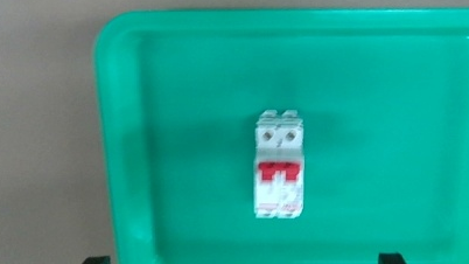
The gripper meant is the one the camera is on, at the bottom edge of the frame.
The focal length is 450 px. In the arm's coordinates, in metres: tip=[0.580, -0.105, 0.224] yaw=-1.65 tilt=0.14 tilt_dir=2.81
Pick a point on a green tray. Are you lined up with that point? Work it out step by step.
Green tray: at (403, 95)
Going straight down, the gripper lands at: (268, 101)
Gap right in the image ≈ 0.114 m
Gap up in the image ≈ 0.006 m
Image right, in the arm's axes = (cos(yaw), sin(yaw)) = (cos(-1.65), sin(-1.65)) = (-0.079, -0.997)
Image up, in the arm's axes = (-sin(yaw), cos(yaw)) = (0.997, -0.079)
Move = gap right × image right + gap up × image up = 0.114 × (-0.079, -0.997) + 0.006 × (0.997, -0.079) = (-0.003, -0.114) m
New position = tip + move = (0.580, -0.105) + (-0.003, -0.114) = (0.577, -0.219) m
Distance to move = √((-0.003)² + (-0.114)²) = 0.114 m
Lined up (within 0.02 m)? 0.114 ≥ 0.02, so no
